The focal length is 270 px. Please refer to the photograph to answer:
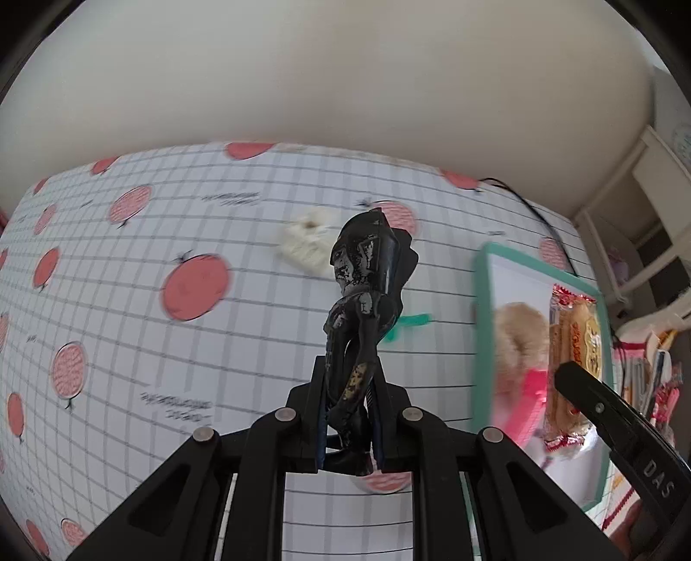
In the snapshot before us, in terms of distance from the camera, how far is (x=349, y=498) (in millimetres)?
150

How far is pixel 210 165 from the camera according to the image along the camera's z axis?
27.1 cm

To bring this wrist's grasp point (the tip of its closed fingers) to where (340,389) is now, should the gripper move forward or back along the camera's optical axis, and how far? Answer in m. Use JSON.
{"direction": "back", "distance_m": 0.036}

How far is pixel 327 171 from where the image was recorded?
28.4 cm

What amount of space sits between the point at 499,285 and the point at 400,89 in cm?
29.4

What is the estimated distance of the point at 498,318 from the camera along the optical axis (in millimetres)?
201

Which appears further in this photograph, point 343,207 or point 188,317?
point 343,207

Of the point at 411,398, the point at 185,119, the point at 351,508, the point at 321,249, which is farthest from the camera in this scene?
the point at 185,119

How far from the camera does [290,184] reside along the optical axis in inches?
10.53

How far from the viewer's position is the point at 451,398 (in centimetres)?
19.3

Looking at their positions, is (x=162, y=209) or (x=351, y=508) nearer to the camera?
(x=351, y=508)

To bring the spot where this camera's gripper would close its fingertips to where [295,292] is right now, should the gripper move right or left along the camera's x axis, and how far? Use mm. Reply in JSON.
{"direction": "left", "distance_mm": 38}

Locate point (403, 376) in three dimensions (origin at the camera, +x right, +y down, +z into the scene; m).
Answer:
(0.048, 0.064, 0.197)

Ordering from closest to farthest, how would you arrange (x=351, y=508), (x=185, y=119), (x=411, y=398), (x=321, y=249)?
1. (x=351, y=508)
2. (x=411, y=398)
3. (x=321, y=249)
4. (x=185, y=119)

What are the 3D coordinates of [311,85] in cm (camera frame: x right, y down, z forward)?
(-4.4, -29.6, 28.5)

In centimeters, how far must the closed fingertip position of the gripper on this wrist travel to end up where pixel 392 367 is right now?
8.2

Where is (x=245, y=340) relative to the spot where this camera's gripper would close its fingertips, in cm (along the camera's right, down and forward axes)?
(-7.5, 0.0, 6.4)

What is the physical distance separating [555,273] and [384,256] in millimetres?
287

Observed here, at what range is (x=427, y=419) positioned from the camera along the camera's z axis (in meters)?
0.07

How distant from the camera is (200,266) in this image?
0.711 feet

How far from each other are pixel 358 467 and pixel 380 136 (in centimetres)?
41.4

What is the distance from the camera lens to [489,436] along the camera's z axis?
0.204 ft

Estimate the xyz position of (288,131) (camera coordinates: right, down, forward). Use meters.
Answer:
(-0.084, -0.255, 0.348)

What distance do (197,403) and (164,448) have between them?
0.168 ft

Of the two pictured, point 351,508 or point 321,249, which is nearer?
point 351,508

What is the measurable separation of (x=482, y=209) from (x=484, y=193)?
0.135 feet

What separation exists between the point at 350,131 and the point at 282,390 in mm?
366
